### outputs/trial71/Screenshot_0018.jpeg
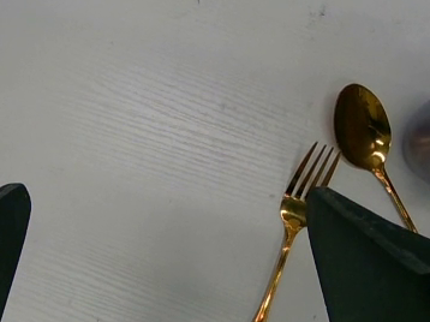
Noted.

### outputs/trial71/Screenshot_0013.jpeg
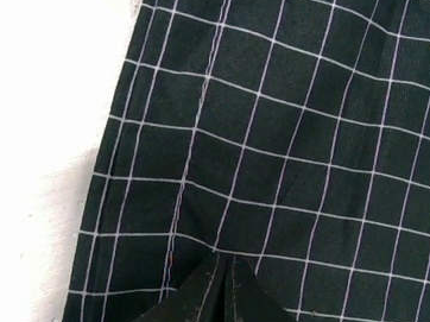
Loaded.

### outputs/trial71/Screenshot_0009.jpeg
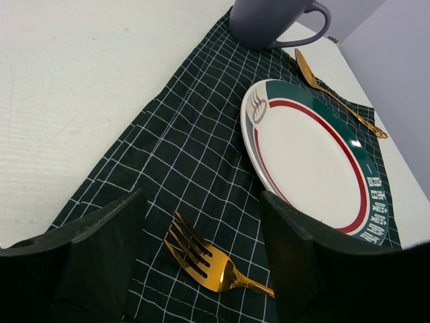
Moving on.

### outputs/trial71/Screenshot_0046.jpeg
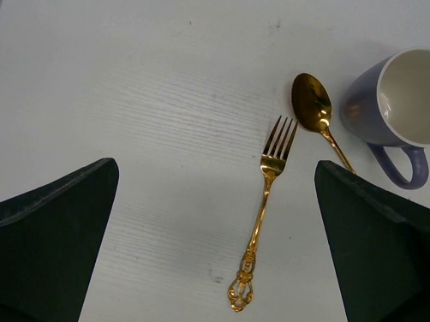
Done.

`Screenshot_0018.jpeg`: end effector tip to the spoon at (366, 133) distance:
224 millimetres.
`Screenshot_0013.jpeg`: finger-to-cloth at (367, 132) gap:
65 millimetres.
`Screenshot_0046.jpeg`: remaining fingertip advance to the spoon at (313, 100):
153 millimetres.
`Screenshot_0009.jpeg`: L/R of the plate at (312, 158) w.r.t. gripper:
Right.
